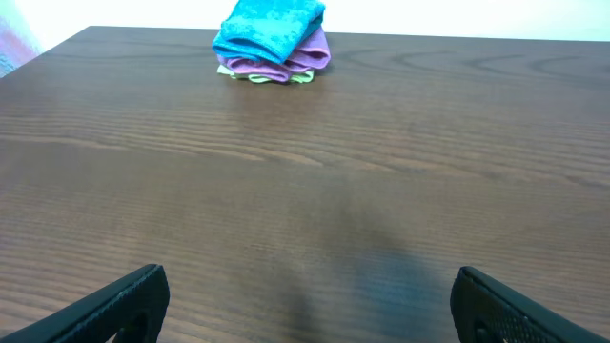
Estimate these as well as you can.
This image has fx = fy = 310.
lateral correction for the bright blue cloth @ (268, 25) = Left.
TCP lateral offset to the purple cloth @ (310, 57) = 0.4 centimeters to the right.
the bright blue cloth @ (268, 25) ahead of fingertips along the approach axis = 36.0 centimeters.
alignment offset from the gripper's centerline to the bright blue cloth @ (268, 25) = 4.9 centimeters to the left, 6.8 centimeters up.
